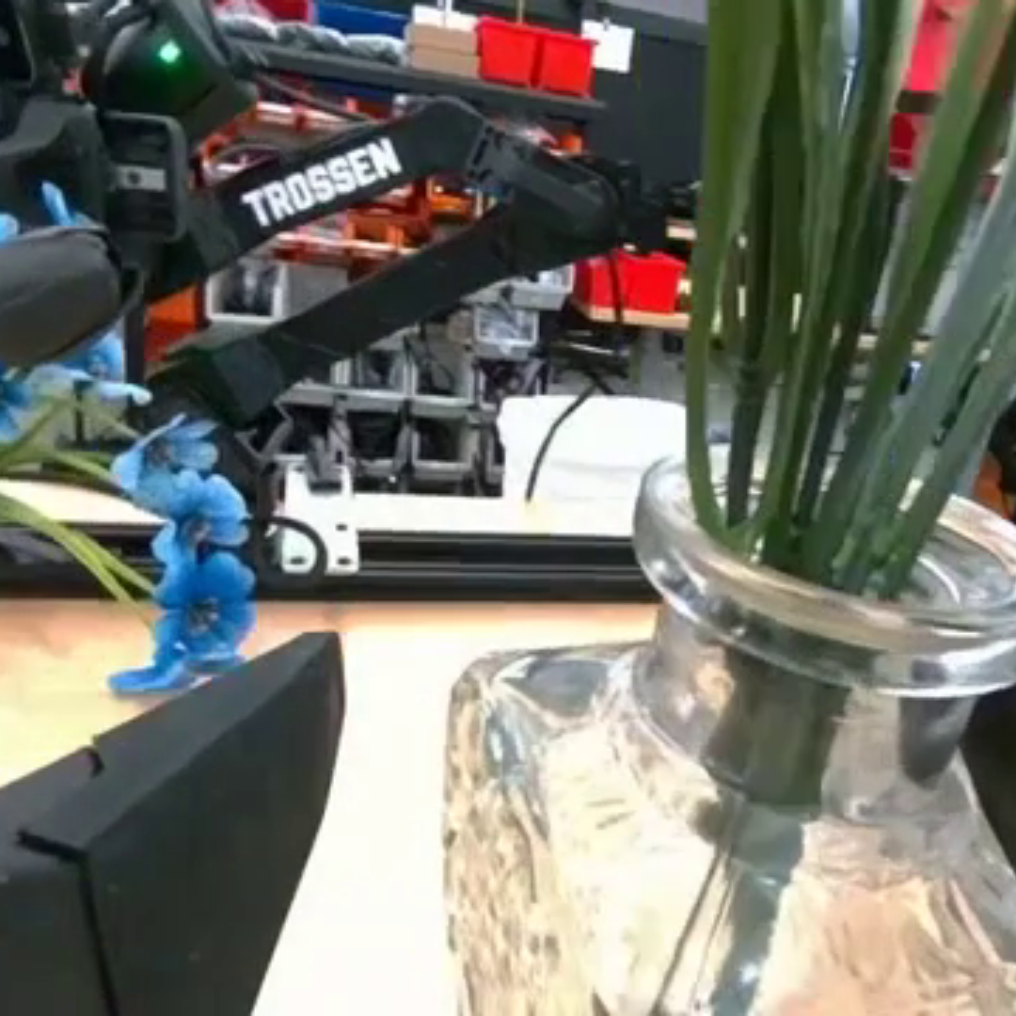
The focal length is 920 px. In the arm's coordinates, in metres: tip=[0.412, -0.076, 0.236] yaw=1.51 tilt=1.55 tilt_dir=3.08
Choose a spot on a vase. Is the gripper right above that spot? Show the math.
Vase: at (780, 763)
Spot straight below the gripper: (642, 667)
Error right in the image: about 0.013 m
Error up in the image: about -0.015 m
Image right, in the arm's axes = (cos(yaw), sin(yaw)) = (cos(1.51), sin(1.51)) = (0.061, 0.998)
Image up, in the arm's axes = (-sin(yaw), cos(yaw)) = (-0.998, 0.061)
Move = error right * image right + error up * image up = 0.013 * (0.061, 0.998) + (-0.015) * (-0.998, 0.061) = (0.016, 0.012) m
New position = tip + move = (0.412, -0.076) + (0.016, 0.012) = (0.428, -0.064) m
Distance to move = sqrt(0.016^2 + 0.012^2) = 0.02000 m
Lined up (within 0.02 m)? 0.02000 >= 0.02, so no
